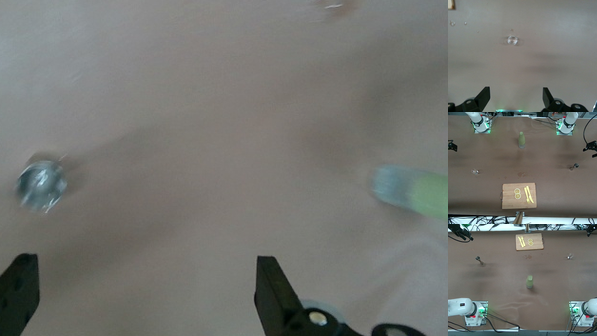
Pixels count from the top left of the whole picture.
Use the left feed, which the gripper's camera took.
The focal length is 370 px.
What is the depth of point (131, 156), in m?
0.53
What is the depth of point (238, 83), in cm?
57.9
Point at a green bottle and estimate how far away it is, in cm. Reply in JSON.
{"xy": [426, 192], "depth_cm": 58.6}
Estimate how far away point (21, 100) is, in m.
0.48
